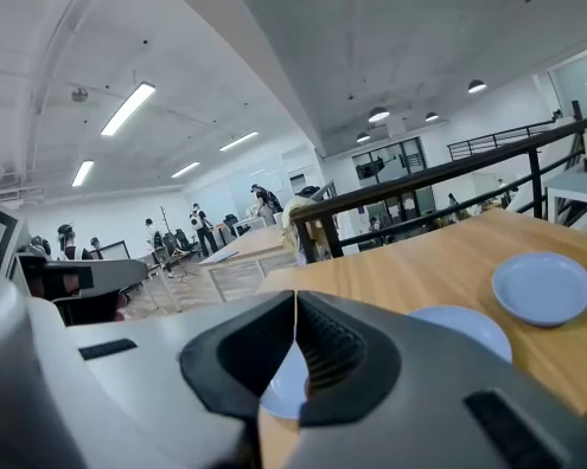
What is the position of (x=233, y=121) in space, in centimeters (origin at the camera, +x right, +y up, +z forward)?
(-177.8, 319.1, 432.9)

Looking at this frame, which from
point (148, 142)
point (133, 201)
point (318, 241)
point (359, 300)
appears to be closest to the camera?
point (359, 300)

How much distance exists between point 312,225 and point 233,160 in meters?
5.155

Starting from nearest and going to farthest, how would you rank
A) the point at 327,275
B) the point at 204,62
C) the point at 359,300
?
the point at 359,300 → the point at 327,275 → the point at 204,62

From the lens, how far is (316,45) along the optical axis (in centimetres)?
200.9

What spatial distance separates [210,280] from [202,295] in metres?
1.560

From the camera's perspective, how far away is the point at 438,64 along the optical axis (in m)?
2.399

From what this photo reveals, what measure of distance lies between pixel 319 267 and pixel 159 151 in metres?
5.853

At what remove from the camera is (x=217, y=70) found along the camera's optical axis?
89.26 inches

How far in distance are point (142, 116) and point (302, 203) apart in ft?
13.788

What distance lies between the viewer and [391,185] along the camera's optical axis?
2.454 ft

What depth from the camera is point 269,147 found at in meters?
4.935

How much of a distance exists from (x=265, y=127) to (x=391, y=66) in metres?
3.784

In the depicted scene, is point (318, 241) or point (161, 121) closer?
point (318, 241)

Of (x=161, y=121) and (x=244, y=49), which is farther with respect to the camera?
(x=161, y=121)

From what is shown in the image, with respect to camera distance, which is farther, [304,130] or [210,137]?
[210,137]

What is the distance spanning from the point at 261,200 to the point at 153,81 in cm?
325.0

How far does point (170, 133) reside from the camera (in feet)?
11.841

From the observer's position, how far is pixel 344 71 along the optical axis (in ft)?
9.136

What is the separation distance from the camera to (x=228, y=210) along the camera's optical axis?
5.547 m

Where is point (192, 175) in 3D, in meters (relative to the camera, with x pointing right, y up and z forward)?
(-3.494, 1.919, 5.445)

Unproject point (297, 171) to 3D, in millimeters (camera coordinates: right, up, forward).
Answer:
(104, 1893, 5097)

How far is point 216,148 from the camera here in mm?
4975
